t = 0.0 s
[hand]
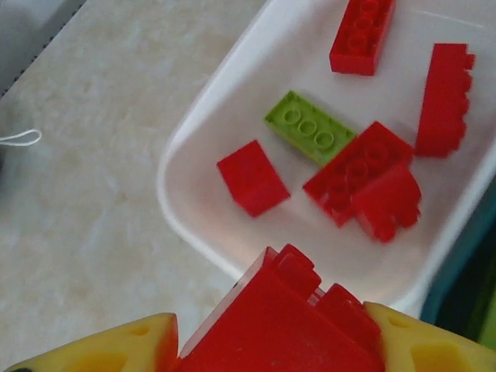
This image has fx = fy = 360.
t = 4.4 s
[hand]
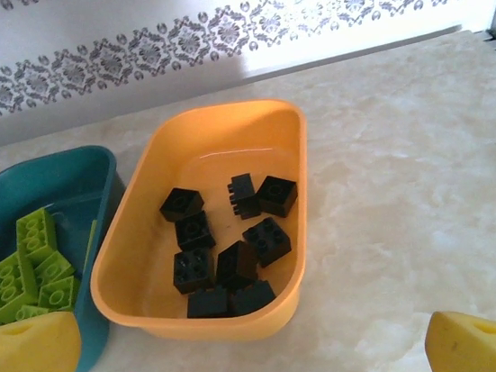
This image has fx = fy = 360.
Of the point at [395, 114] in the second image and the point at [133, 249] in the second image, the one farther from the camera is the point at [395, 114] in the second image.
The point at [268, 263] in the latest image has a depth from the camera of 0.306 metres.
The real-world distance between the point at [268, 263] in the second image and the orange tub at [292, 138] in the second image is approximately 0.142 metres.
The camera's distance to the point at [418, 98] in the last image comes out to 0.427 metres.
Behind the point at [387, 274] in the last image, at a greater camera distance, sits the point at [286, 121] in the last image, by 0.087 metres.
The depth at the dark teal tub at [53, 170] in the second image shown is 0.403 metres.
